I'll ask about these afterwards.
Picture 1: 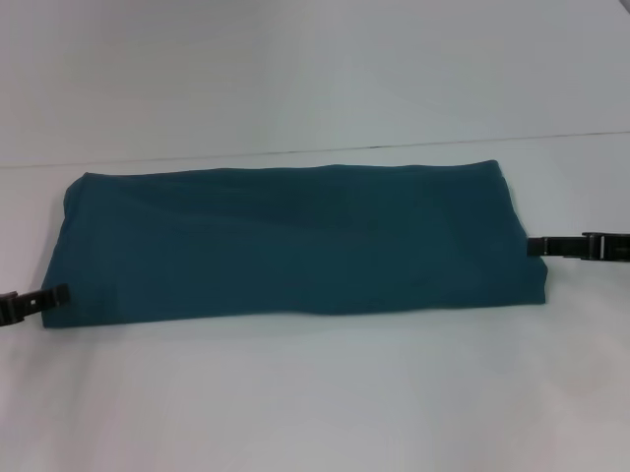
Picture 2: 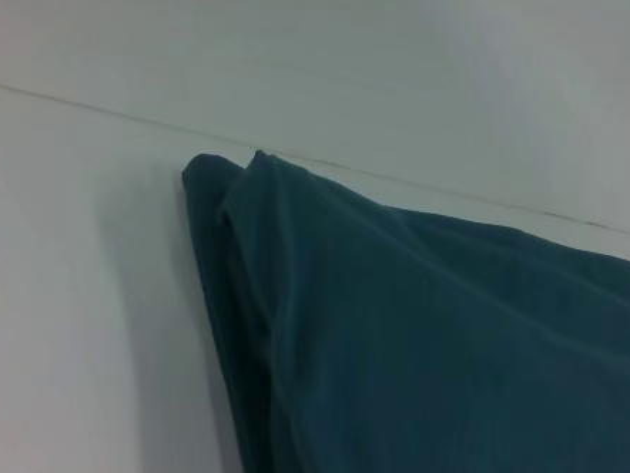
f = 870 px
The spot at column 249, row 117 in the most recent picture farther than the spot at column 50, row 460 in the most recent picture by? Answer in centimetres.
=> 18.5 centimeters.
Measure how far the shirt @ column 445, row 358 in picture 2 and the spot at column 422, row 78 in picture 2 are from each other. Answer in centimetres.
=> 30.1 centimeters.
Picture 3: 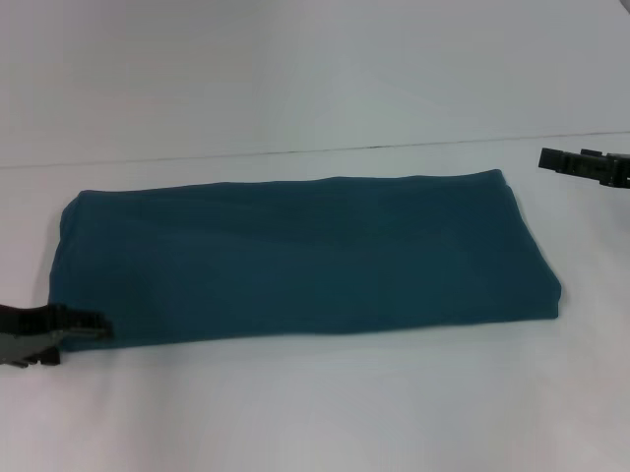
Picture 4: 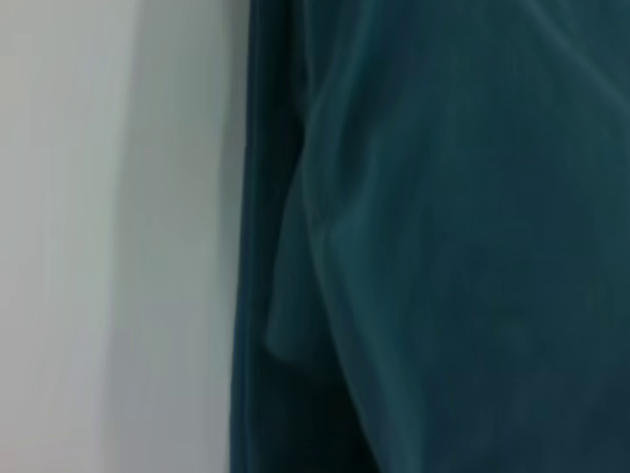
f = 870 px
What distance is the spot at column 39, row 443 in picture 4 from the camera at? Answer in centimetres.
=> 17.4 centimeters.
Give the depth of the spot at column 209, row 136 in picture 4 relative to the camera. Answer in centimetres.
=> 21.7 centimeters.
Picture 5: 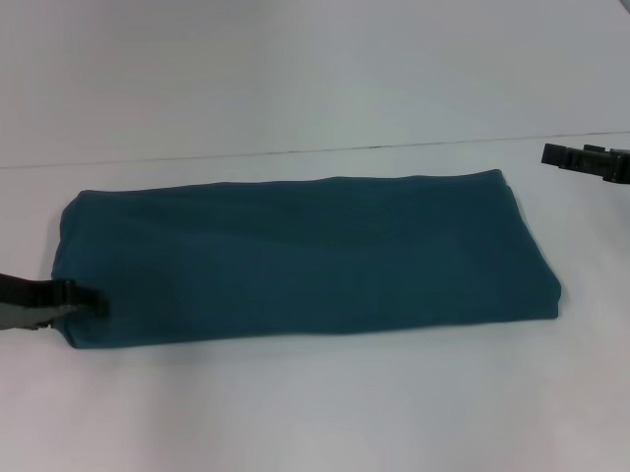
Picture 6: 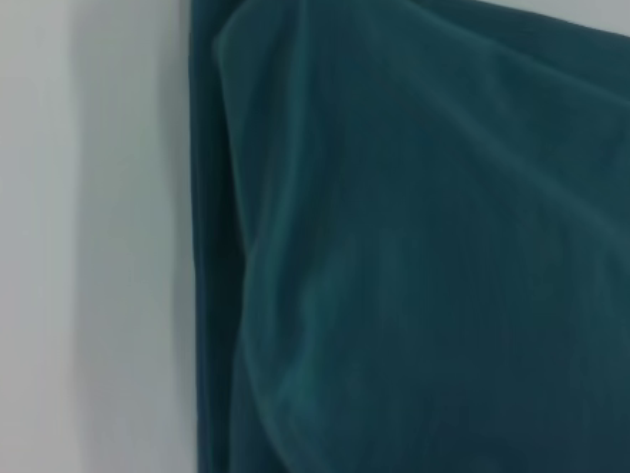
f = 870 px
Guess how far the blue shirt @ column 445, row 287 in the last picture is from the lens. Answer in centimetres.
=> 21.7 centimeters.
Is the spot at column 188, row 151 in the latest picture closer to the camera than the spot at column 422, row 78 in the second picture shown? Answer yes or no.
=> Yes.
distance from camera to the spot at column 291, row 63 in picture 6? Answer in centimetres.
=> 21.3 centimeters.
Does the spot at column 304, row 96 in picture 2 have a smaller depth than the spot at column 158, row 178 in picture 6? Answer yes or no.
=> No.
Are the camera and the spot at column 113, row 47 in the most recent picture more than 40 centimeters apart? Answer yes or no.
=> No.
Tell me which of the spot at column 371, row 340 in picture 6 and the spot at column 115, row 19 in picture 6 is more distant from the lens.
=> The spot at column 115, row 19 in picture 6.
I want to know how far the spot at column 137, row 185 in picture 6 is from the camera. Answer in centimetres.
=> 22.6 centimeters.
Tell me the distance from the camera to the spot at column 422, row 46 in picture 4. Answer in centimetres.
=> 21.3 centimeters.
